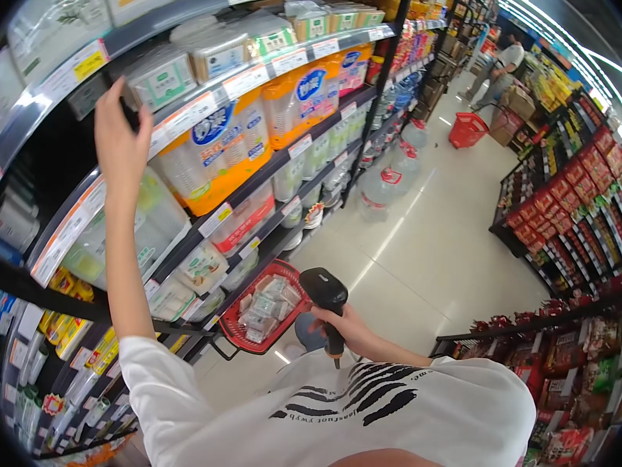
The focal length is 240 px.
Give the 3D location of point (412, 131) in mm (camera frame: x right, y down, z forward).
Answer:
(904, -899, 1846)

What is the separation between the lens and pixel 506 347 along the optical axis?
0.82m

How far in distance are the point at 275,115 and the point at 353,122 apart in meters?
0.54

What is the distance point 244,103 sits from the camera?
0.41m

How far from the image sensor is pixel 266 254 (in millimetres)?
1136

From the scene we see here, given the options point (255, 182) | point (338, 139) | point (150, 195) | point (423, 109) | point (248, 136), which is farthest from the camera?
point (423, 109)

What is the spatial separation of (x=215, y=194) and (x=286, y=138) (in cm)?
24.7

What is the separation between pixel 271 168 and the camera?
0.64 meters

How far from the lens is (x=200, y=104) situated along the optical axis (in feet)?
1.02

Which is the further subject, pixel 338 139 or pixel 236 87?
pixel 338 139

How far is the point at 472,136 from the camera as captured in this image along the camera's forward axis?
6.721ft

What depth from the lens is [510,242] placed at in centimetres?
163.7

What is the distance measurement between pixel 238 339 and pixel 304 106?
3.330 ft

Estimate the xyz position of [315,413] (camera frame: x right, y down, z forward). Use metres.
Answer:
(0.005, 0.251, 0.263)

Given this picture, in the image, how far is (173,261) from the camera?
516mm

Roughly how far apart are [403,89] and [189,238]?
146.1 cm

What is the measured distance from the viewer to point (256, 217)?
0.79m

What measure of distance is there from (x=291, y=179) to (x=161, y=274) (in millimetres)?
519

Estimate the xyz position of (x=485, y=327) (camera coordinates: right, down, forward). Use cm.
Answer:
(95.5, 52.8, 97.7)

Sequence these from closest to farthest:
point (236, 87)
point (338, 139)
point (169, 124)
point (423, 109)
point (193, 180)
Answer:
point (169, 124)
point (236, 87)
point (193, 180)
point (338, 139)
point (423, 109)

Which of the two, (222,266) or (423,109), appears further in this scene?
(423,109)

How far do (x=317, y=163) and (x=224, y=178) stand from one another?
50.2cm
